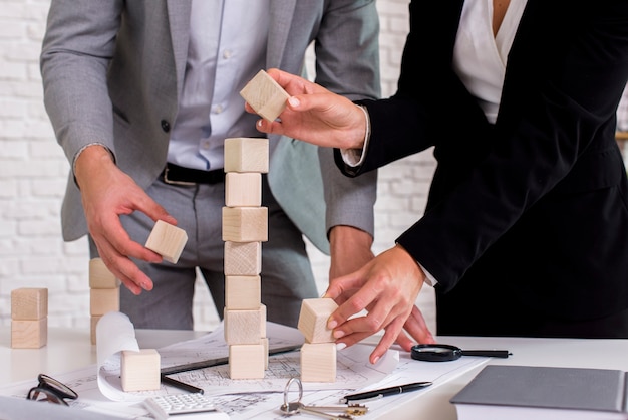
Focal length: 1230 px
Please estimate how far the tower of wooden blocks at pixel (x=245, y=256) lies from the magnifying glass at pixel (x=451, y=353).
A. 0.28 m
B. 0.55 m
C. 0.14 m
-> A
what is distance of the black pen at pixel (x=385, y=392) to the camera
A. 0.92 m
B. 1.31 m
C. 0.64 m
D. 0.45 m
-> B
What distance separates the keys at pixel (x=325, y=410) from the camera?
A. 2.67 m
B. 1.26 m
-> B
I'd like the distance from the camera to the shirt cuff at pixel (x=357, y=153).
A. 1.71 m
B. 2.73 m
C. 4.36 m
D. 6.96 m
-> A
